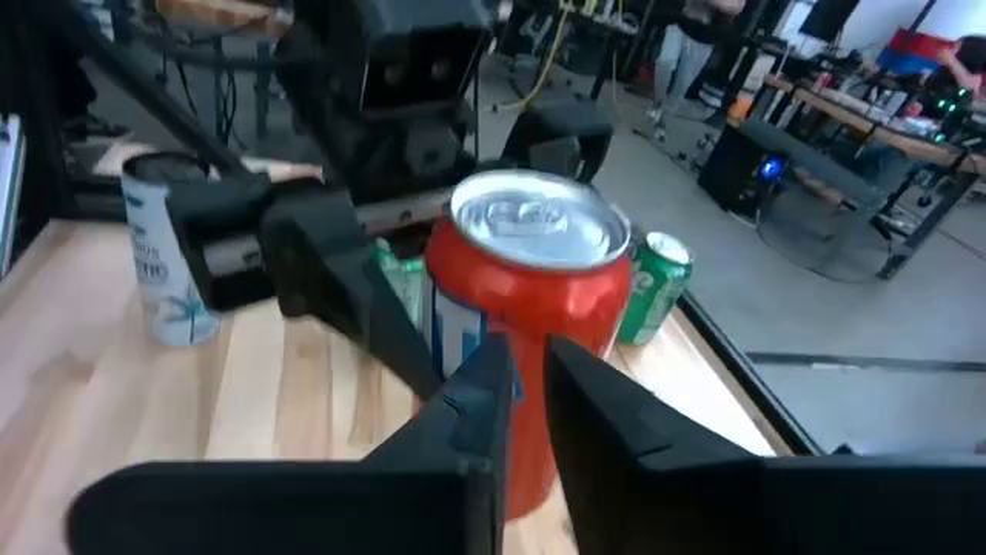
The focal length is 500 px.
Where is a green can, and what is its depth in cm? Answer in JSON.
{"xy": [663, 259], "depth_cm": 51.9}
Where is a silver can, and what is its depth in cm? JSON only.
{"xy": [182, 324], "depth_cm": 40.9}
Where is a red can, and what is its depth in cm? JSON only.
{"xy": [526, 253], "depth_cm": 13.6}
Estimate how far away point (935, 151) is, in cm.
255.1
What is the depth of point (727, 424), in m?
0.52
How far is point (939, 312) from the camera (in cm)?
290.5
